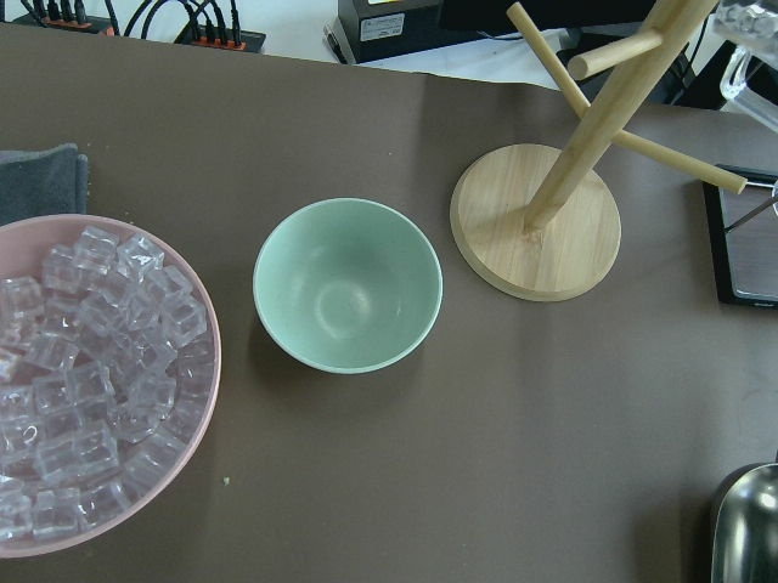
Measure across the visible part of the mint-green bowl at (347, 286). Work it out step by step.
Real size ≈ 13.5 cm
Edge pixels: (252, 286), (443, 286)
Apparent size = 443 - 252 = 191 px
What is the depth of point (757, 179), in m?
0.531
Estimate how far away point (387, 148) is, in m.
0.513
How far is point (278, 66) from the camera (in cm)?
53.4
